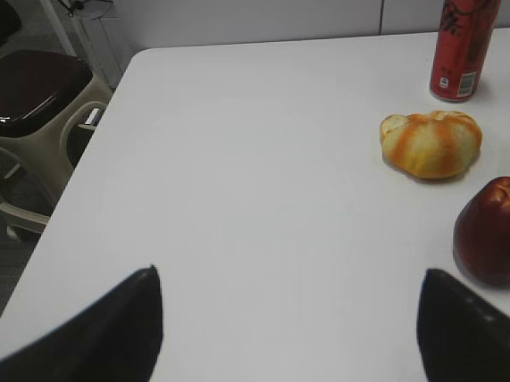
<question>distance left right from fingers to the apple?</question>
<answer>16.1 centimetres right, more or less.</answer>
<question>tcp to the apple along the approach axis, how far</question>
<answer>19.4 centimetres.</answer>
<question>how far do I still have to push forward to be even with the roll</question>
<answer>30.9 centimetres more.</answer>
<question>Left or right of the gripper: the roll?</question>
<answer>Looks like right.</answer>
